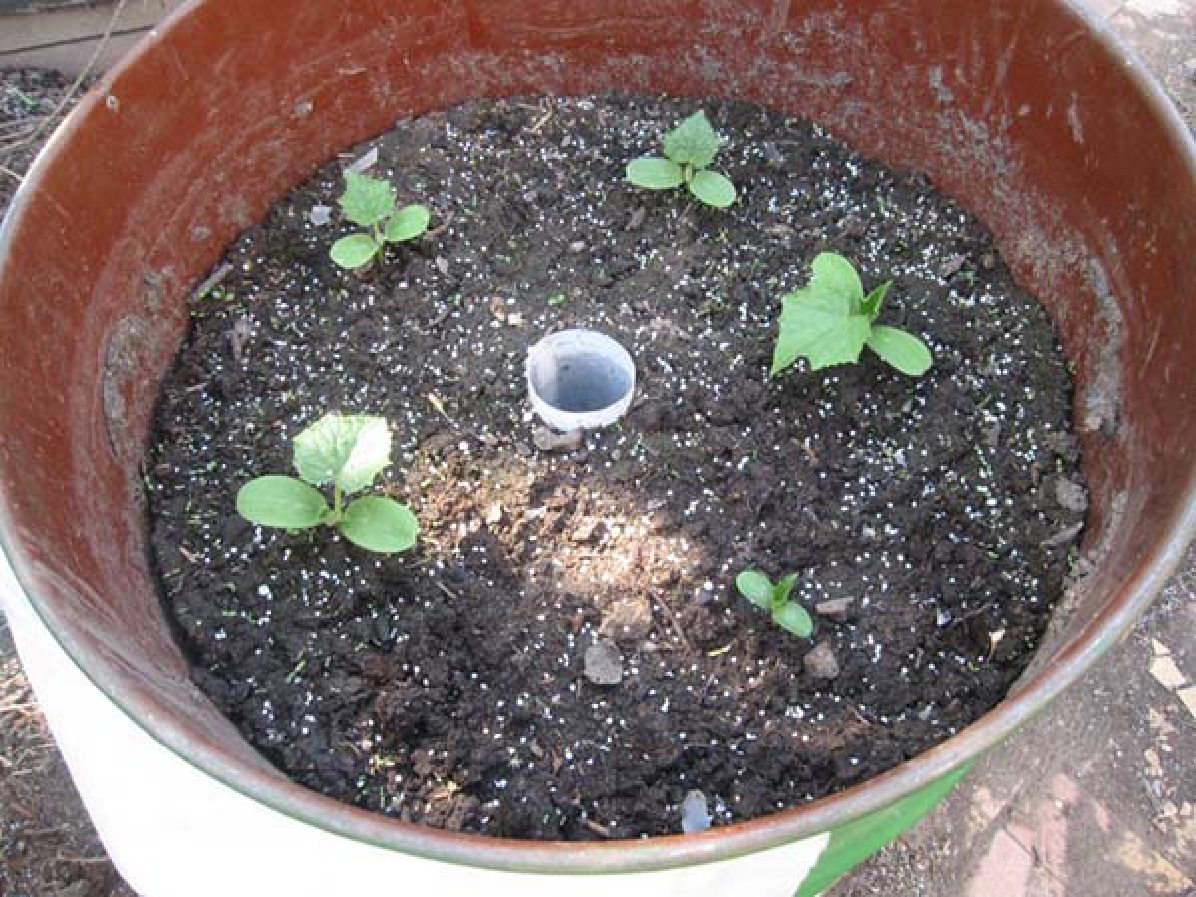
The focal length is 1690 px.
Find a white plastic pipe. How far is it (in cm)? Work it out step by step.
Location: (581, 379)
Edges: (527, 373), (634, 387)
Apparent size = sqrt((634 - 527)**2 + (387 - 373)**2) = 108 px
Actual size ~ 7.2 cm
Depth = focal length * actual size / apparent size = 1690 * 7.2 / 108 = 112.7 cm
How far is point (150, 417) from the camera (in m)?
1.072
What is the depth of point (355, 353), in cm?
111.7
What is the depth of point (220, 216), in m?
1.117
